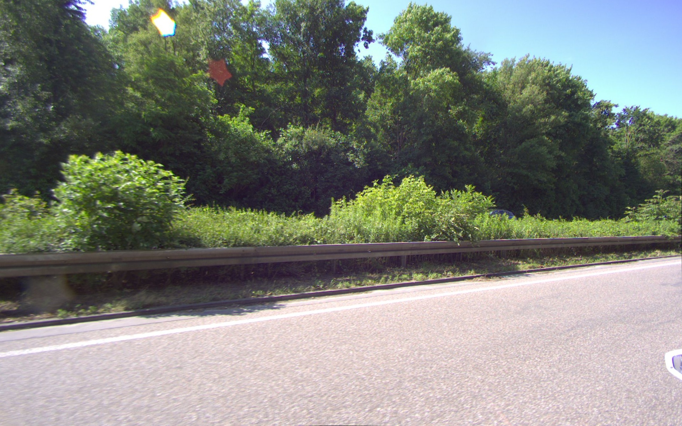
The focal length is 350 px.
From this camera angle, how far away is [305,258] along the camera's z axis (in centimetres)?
691

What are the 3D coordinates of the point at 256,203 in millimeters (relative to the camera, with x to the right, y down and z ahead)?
(-5880, -801, 23646)

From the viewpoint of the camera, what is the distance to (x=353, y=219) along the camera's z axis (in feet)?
29.1

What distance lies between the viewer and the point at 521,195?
40.0m

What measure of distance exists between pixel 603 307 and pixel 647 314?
56 cm

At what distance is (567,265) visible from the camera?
35.7ft

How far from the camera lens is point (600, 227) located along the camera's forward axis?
47.8ft

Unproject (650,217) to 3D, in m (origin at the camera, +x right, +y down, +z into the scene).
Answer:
(16.78, 0.09, 19.15)

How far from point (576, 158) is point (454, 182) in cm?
2719

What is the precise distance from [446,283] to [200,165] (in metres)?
18.6

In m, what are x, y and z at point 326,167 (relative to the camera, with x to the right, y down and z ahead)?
(-1.24, -3.39, 25.50)

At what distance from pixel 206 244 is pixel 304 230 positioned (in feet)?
7.15

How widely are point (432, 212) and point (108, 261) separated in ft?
24.2

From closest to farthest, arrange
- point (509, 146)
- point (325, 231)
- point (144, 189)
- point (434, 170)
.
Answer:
1. point (144, 189)
2. point (325, 231)
3. point (434, 170)
4. point (509, 146)

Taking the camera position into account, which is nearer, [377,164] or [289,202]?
[289,202]

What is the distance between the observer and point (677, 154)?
6036 centimetres

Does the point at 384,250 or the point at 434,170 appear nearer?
the point at 384,250

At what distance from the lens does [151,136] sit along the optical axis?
22515mm

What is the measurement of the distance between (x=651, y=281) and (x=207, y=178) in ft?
69.7

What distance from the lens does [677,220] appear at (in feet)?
61.2

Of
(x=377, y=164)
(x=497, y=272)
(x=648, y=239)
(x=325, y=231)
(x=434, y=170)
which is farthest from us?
(x=434, y=170)

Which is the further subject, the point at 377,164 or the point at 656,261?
the point at 377,164

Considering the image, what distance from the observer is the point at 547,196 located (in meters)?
40.7
